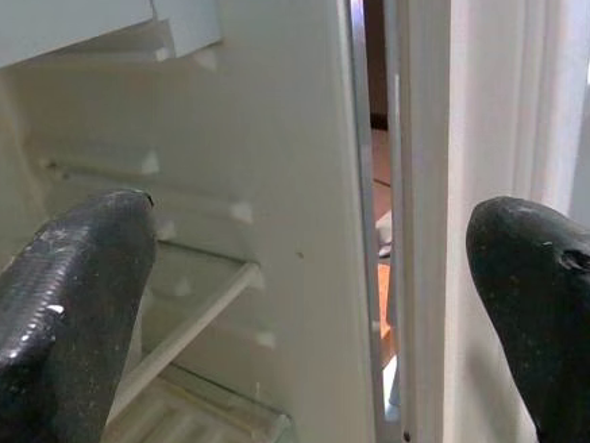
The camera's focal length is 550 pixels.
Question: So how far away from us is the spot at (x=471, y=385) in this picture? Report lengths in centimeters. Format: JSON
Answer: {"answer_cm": 33.9}

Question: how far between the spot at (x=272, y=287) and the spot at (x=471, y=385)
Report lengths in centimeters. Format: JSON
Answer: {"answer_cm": 15.4}

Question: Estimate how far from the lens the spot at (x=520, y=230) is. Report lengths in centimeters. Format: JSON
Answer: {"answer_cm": 8.6}

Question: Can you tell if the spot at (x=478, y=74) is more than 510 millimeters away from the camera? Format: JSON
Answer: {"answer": false}

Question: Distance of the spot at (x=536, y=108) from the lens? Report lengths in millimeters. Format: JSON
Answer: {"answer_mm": 211}

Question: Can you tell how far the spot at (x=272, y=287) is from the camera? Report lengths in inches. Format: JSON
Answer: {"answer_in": 16.4}

